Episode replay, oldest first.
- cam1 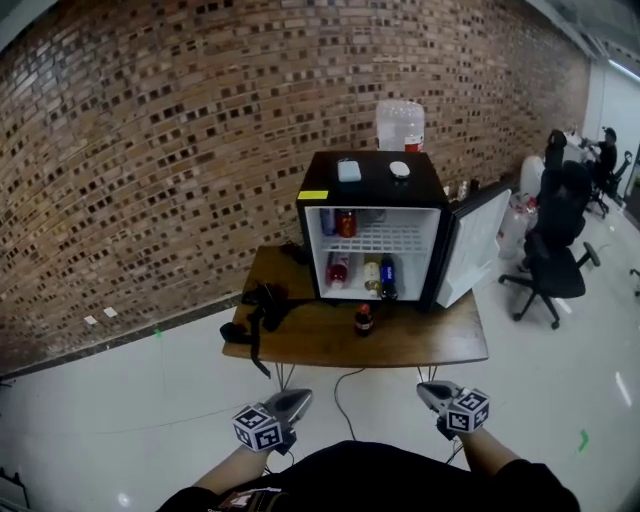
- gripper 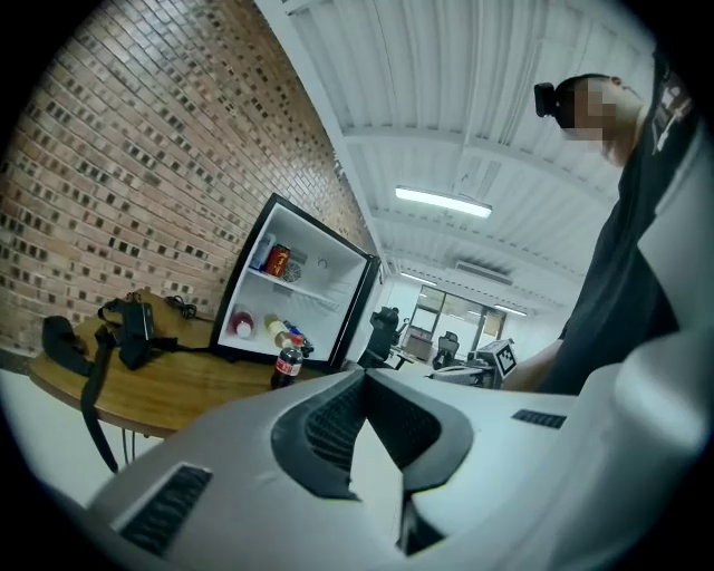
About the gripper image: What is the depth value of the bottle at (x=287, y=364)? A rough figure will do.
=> 0.4 metres.
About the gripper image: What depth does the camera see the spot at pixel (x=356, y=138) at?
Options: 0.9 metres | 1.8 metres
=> 1.8 metres
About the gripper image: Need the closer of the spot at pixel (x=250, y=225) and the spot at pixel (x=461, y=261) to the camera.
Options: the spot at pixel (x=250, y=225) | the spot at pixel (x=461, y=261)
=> the spot at pixel (x=250, y=225)
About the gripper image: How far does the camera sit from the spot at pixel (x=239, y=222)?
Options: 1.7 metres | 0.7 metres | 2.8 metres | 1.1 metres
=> 1.1 metres
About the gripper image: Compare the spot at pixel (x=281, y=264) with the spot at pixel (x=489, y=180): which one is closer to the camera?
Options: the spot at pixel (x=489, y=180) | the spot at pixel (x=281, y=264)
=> the spot at pixel (x=281, y=264)
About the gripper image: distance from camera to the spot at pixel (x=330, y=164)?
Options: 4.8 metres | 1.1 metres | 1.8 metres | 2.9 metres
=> 1.8 metres
